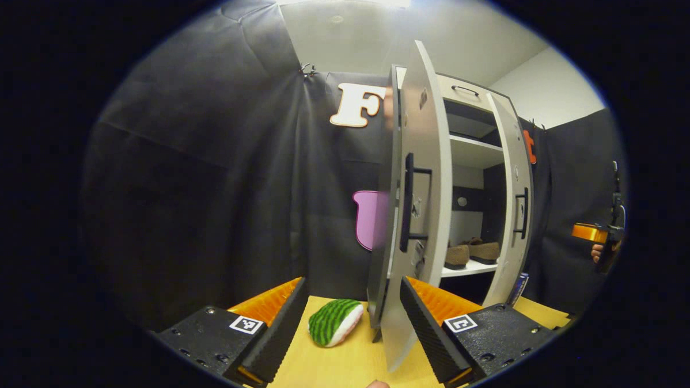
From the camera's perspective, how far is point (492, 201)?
61.8cm

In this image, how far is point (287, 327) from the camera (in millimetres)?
78

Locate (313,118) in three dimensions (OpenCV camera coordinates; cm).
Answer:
(-16.7, -43.9, 86.7)

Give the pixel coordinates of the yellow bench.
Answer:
[353, 362]

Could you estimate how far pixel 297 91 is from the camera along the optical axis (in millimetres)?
823

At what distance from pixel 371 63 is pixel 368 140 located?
94.4cm

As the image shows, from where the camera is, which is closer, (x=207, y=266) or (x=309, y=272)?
(x=207, y=266)

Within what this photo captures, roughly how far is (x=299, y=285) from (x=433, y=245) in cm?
16.2

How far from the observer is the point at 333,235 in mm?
823

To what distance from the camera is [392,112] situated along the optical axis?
0.49m

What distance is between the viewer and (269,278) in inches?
23.76

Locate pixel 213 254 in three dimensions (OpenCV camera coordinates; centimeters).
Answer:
(-34.6, 17.3, 36.8)

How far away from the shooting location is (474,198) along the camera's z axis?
2.265 feet

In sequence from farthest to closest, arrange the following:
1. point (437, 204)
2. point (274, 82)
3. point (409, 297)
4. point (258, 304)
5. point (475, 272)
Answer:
point (274, 82)
point (475, 272)
point (437, 204)
point (409, 297)
point (258, 304)

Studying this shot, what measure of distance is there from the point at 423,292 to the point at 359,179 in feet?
2.43

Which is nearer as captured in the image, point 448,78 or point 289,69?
point 448,78

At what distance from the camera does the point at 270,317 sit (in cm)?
7.6

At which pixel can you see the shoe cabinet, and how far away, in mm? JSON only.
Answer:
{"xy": [474, 152], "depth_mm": 541}

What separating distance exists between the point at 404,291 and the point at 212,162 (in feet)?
1.60

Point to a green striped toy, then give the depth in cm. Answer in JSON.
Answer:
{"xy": [334, 321], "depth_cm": 43.3}
